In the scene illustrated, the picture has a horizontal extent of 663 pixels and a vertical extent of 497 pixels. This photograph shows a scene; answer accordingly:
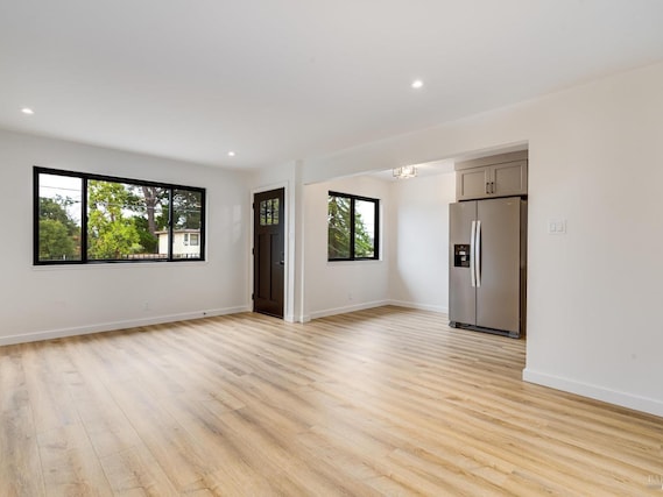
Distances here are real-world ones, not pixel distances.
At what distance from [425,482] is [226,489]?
101 centimetres

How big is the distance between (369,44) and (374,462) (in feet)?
8.34

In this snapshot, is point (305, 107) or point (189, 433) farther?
point (305, 107)

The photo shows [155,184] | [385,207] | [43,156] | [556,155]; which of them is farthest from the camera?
[385,207]

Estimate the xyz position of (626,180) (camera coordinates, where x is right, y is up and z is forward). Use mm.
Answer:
(2223, 511, 2808)

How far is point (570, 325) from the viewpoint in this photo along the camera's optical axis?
3.07 metres

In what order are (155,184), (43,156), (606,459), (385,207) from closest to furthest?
(606,459)
(43,156)
(155,184)
(385,207)

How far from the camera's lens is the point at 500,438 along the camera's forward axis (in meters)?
2.29

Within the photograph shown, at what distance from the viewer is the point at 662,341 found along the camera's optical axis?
8.75 ft

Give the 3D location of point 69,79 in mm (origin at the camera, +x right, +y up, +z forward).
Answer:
(-2092, 1346, 2755)

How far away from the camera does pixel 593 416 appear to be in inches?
104

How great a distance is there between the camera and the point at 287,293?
225 inches

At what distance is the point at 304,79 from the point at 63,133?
3239 mm

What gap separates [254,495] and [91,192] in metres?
4.62

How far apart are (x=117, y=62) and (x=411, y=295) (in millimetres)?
5899

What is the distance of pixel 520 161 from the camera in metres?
4.75

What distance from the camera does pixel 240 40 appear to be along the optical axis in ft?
7.42

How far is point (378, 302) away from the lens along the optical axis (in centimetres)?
717

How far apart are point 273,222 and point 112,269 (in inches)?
97.4

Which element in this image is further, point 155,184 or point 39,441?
point 155,184

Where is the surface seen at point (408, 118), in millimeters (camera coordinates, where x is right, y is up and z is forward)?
(768, 1315, 3641)

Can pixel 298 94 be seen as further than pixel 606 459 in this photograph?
Yes

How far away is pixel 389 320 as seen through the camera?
5.81m
